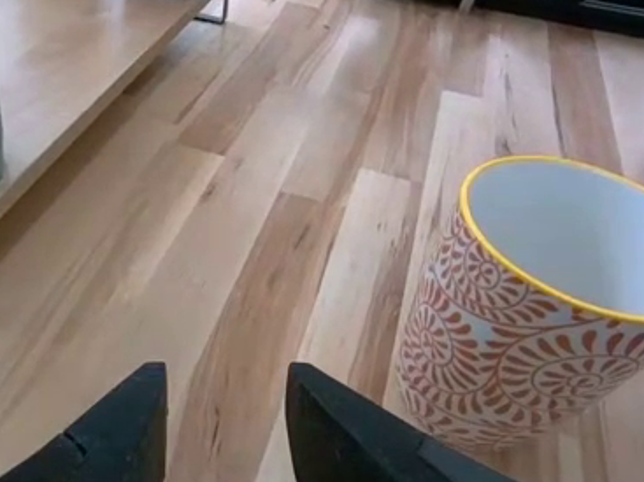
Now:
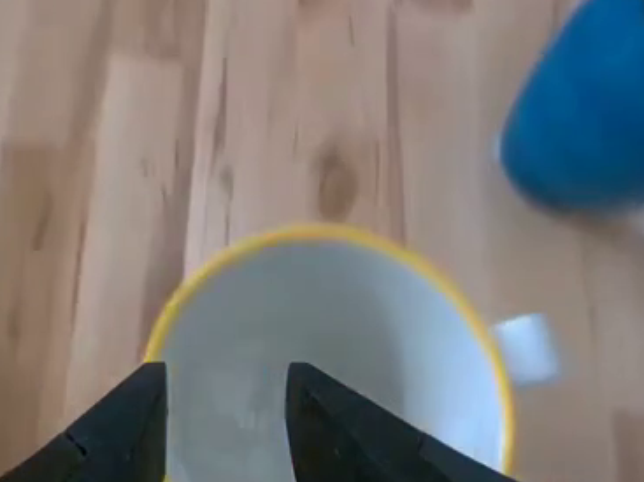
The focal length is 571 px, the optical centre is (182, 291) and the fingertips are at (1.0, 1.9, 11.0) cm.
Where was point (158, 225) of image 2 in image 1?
[386, 258]
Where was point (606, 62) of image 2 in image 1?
out of view
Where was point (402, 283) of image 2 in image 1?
[625, 199]
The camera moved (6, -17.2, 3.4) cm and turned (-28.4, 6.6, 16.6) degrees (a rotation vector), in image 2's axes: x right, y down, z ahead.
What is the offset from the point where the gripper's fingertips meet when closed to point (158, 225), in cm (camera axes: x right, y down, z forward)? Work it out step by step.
In image 1: (386, 258)
Lens distortion: small
Corrected for the turn = (386, 258) rotated by (28.4, -6.6, -16.6) degrees = (280, -112)
Parallax in y = -112 - 225 = -337 px
Pixels from centre = -112 - 291 = -403 px
Depth = (focal length × move down - pixels from centre × move ahead) / parallax = (571 × (-17.2) - (-403) × 3.4) / (-337) = (-9821.2 - (-1370.2)) / (-337) = -8451 / (-337) = 25.1 cm
Right of the camera = (x - centre x) × depth / focal length = (158 - 182) × 25.1 / 571 = -1.1 cm
Down from the camera = (y - centre y) × depth / focal length = (225 - 291) × 25.1 / 571 = -2.9 cm
From the fingertips = (right, down, depth) - fingertips = (-1.1, -2.9, 25.1) - (1.0, 1.9, 11.0) = (-2.1, -4.8, 14.1) cm
Between the fingers? no
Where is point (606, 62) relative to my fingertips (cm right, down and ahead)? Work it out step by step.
In image 1: out of view, so can't triangulate
Estimated depth ≈ 18.1 cm
Right of the camera ≈ 13.6 cm
Down from the camera ≈ -7.4 cm
From the fingertips = (right, down, depth) - fingertips = (13.6, -7.4, 18.1) - (1.0, 1.9, 11.0) = (12.6, -9.3, 7.1) cm
Between the fingers? no
